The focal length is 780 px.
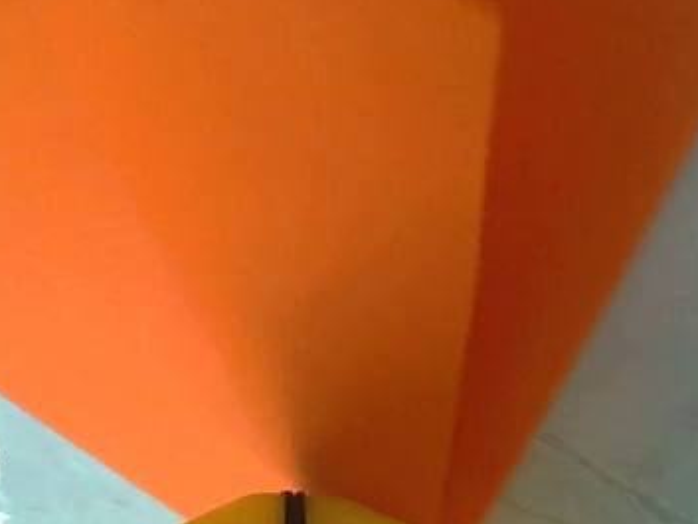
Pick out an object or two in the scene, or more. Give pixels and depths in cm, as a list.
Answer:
- paper (218,206): 8.6 cm

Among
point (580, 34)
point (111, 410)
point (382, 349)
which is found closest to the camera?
point (580, 34)

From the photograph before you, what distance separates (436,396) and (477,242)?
19 millimetres

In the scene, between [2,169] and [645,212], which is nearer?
[645,212]

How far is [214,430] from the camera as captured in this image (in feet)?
0.333

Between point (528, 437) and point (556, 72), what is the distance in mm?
39

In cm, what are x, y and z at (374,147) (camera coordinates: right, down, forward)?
(0.2, -1.1, 7.5)

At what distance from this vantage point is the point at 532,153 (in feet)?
0.227

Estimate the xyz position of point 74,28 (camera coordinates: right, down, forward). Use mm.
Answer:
(-30, -26, 83)

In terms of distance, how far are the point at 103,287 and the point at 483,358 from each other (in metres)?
0.050

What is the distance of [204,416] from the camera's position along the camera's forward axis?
10.1 cm

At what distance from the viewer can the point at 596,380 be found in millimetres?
78

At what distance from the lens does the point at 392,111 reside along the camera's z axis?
0.237 ft

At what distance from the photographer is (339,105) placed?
2.92 inches

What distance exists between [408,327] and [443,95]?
25 millimetres

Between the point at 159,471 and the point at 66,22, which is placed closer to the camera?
the point at 66,22

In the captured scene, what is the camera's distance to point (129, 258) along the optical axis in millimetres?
96

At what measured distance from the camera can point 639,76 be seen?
6.4 cm
